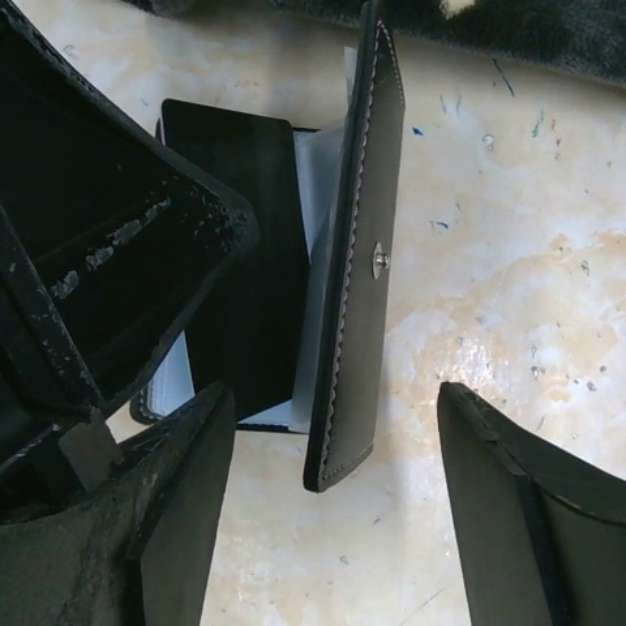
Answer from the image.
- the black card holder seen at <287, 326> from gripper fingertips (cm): 4.1
